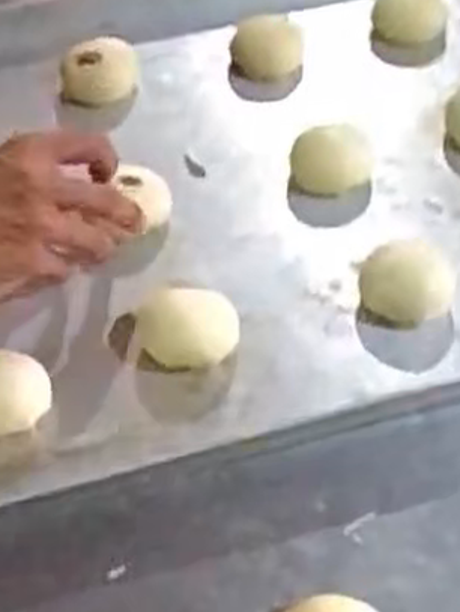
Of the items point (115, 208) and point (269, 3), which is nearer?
point (115, 208)

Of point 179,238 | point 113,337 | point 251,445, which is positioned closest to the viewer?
point 251,445

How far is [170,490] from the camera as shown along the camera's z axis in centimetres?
59.6

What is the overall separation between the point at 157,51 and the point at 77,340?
29.4 cm

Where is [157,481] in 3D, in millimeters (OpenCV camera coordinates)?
(-42, 101, 596)

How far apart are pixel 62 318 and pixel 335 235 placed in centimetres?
20.4

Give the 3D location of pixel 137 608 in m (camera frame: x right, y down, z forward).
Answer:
(-0.051, 0.165, 0.559)

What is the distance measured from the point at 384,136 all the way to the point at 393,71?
0.083 m

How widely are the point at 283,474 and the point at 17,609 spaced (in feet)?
0.560

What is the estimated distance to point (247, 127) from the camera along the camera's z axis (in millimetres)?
816

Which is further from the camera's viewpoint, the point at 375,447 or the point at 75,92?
the point at 75,92

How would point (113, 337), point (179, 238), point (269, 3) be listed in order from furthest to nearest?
point (269, 3) > point (179, 238) > point (113, 337)

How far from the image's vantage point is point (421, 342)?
67.1 centimetres

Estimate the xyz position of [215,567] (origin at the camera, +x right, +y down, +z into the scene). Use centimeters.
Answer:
(-0.8, 14.6, 57.4)

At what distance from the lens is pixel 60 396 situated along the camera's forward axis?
647 millimetres

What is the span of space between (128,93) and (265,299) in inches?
8.98

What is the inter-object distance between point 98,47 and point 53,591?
445mm

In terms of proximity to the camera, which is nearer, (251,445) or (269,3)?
(251,445)

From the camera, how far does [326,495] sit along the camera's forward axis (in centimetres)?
60.3

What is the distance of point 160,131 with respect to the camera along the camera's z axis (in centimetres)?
81.8

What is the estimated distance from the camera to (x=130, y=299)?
71.1 cm

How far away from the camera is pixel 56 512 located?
0.579 meters

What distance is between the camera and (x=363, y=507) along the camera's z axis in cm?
59.9
